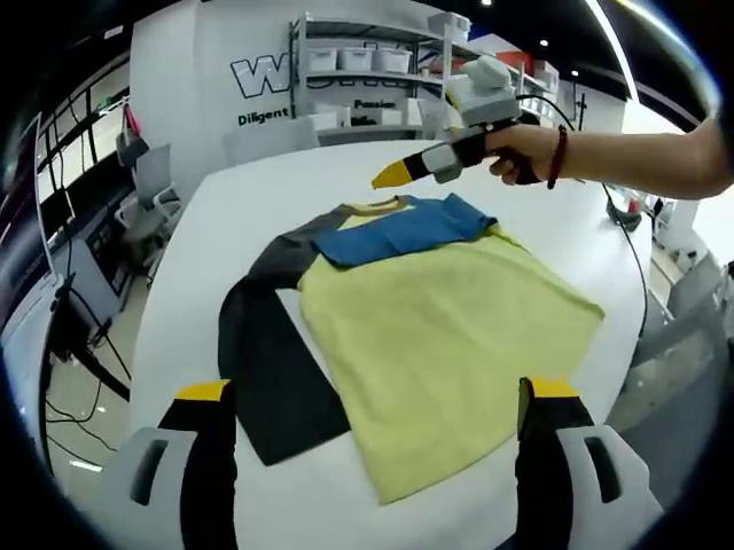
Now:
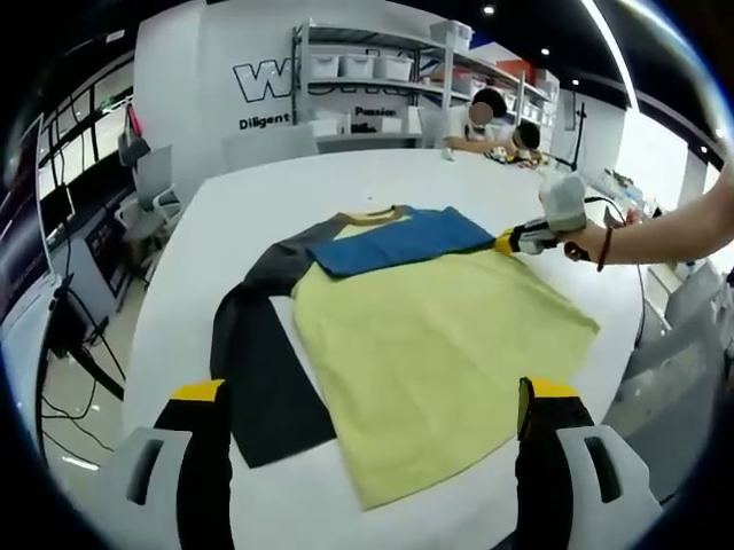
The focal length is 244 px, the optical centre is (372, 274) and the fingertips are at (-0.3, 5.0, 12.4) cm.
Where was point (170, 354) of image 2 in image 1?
[176, 351]
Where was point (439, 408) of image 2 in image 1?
[453, 397]
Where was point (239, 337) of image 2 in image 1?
[247, 331]
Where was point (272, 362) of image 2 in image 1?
[282, 356]
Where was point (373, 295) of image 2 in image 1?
[380, 285]
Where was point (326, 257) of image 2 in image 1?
[330, 248]
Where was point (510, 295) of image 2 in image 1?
[517, 283]
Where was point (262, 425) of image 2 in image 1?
[275, 421]
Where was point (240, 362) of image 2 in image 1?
[250, 356]
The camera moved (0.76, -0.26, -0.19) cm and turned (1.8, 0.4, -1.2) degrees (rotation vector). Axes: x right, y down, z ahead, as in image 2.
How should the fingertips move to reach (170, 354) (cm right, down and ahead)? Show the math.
Match in image 1: (176, 351)
Lens distortion: too large to triangulate
Depth by eye ~ 20.4 cm
Right of the camera ~ -24.3 cm
Down from the camera ~ 9.6 cm
From the fingertips = (right, down, depth) - fingertips = (-24.3, 9.6, 20.4) - (-0.3, 5.0, 12.4) = (-24.0, 4.6, 8.0) cm
If I closed now, would that point be between the fingertips? no
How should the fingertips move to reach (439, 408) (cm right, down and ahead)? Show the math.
Match in image 1: (453, 397)
Lens distortion: too large to triangulate
Depth by eye ~ 18.3 cm
Right of the camera ~ 5.8 cm
Down from the camera ~ 11.7 cm
From the fingertips = (right, down, depth) - fingertips = (5.8, 11.7, 18.3) - (-0.3, 5.0, 12.4) = (6.1, 6.7, 5.9) cm
If I closed now, would that point be between the fingertips? no
